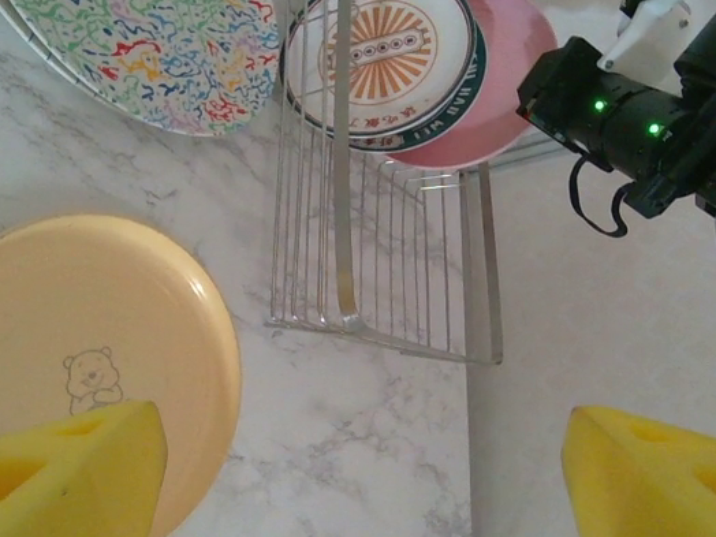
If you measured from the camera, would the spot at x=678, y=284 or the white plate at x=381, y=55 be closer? The white plate at x=381, y=55.
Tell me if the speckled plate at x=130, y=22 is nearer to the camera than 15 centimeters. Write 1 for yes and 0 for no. 0
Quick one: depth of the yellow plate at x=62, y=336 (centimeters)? ~30.9 centimeters.
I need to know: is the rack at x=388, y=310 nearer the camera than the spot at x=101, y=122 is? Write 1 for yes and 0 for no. 0
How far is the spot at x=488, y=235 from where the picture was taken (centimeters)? ~64.5 centimeters.
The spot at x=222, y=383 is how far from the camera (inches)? ~14.9 inches.
